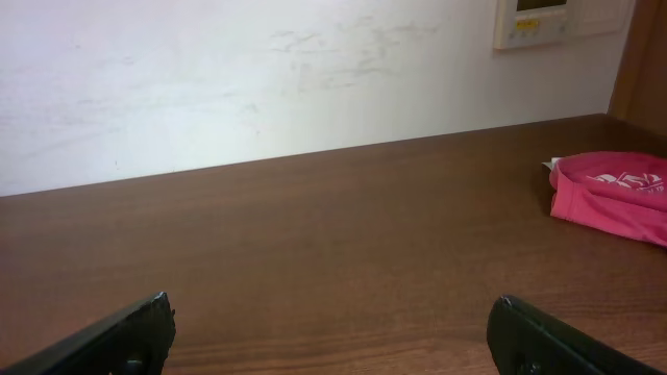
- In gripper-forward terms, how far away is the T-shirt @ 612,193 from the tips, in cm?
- 25.9 centimetres
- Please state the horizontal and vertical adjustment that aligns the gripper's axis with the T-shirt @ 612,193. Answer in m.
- 0.305 metres right, then 0.087 metres down
